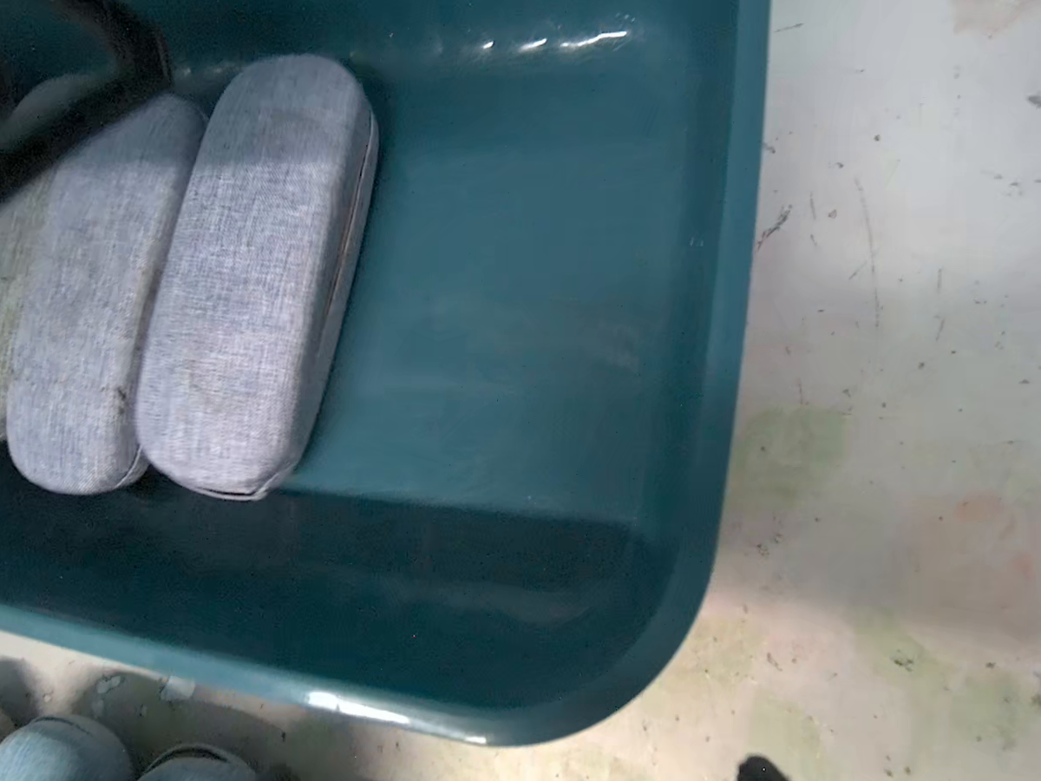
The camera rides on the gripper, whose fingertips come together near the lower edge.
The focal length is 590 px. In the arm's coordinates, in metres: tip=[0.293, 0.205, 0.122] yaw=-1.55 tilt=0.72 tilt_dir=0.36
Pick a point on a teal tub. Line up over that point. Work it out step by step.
Teal tub: at (462, 587)
Where the gripper would land: (545, 726)
Offset right in the image ≈ -0.042 m
Offset up in the image ≈ 0.026 m
Image right, in the arm's axes = (cos(yaw), sin(yaw)) = (cos(-1.55), sin(-1.55)) = (0.021, -1.000)
Image up, in the arm's axes = (-sin(yaw), cos(yaw)) = (1.000, 0.021)
Move = offset right × image right + offset up × image up = -0.042 × (0.021, -1.000) + 0.026 × (1.000, 0.021) = (0.025, 0.043) m
Target = tip + move = (0.293, 0.205) + (0.025, 0.043) = (0.318, 0.248) m
Length of the move = √(0.025² + 0.043²) = 0.050 m
Lined up already (within 0.02 m)? 0.050 ≥ 0.02, so no
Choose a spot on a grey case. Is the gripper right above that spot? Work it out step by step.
Grey case: at (260, 268)
Where the gripper would land: (545, 726)
Offset right in the image ≈ -0.108 m
Offset up in the image ≈ 0.129 m
Image right, in the arm's axes = (cos(yaw), sin(yaw)) = (cos(-1.55), sin(-1.55)) = (0.021, -1.000)
Image up, in the arm's axes = (-sin(yaw), cos(yaw)) = (1.000, 0.021)
Move = offset right × image right + offset up × image up = -0.108 × (0.021, -1.000) + 0.129 × (1.000, 0.021) = (0.127, 0.111) m
Target = tip + move = (0.293, 0.205) + (0.127, 0.111) = (0.420, 0.316) m
Length of the move = √(0.127² + 0.111²) = 0.169 m
Lined up (within 0.02 m)? 0.169 ≥ 0.02, so no
